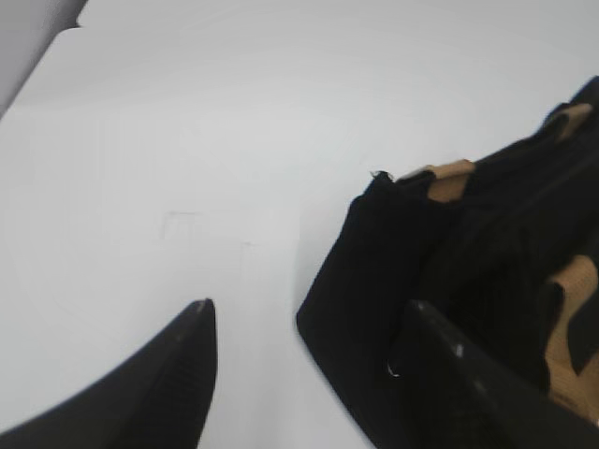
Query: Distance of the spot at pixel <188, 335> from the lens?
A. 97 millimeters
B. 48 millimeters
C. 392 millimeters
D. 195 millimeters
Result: A
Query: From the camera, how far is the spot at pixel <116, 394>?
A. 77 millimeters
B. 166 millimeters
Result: A
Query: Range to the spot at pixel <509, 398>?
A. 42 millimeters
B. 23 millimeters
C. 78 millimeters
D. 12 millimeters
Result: C
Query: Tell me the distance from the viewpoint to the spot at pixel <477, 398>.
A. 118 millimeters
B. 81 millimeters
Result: B
